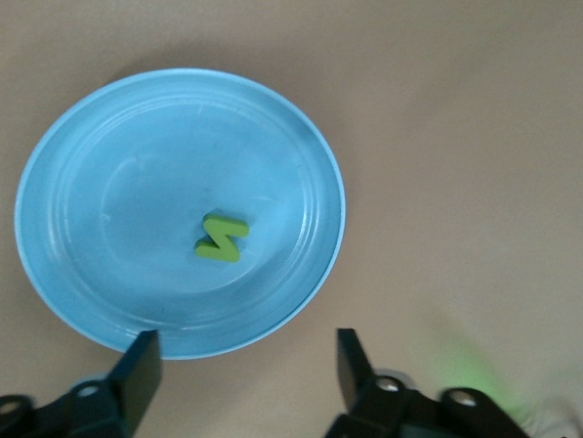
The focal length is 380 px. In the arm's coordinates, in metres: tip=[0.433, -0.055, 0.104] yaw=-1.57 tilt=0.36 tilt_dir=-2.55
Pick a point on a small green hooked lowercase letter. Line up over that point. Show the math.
Small green hooked lowercase letter: pixel (222, 247)
Spot straight below the gripper: (224, 237)
Gap right in the picture ≈ -0.002 m
Gap up in the picture ≈ -0.007 m
Picture right, in the arm's axes = (cos(yaw), sin(yaw)) = (cos(-1.57), sin(-1.57)) = (0.001, -1.000)
Picture up, in the arm's axes = (-sin(yaw), cos(yaw)) = (1.000, 0.001)
Move = gap right × picture right + gap up × picture up = -0.002 × (0.001, -1.000) + (-0.007) × (1.000, 0.001) = (-0.007, 0.002) m
New position = tip + move = (0.433, -0.055) + (-0.007, 0.002) = (0.426, -0.053) m
Distance to move = √((-0.007)² + 0.002²) = 0.007 m
Lined up already (within 0.02 m)? 0.007 < 0.02, so yes
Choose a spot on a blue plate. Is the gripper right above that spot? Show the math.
Blue plate: pixel (167, 149)
Spot straight below the gripper: (224, 237)
Gap right in the picture ≈ -0.030 m
Gap up in the picture ≈ 0.060 m
Picture right, in the arm's axes = (cos(yaw), sin(yaw)) = (cos(-1.57), sin(-1.57)) = (0.001, -1.000)
Picture up, in the arm's axes = (-sin(yaw), cos(yaw)) = (1.000, 0.001)
Move = gap right × picture right + gap up × picture up = -0.030 × (0.001, -1.000) + 0.060 × (1.000, 0.001) = (0.060, 0.030) m
New position = tip + move = (0.433, -0.055) + (0.060, 0.030) = (0.493, -0.025) m
Distance to move = √(0.060² + 0.030²) = 0.067 m
Lined up (within 0.02 m)? 0.067 ≥ 0.02, so no
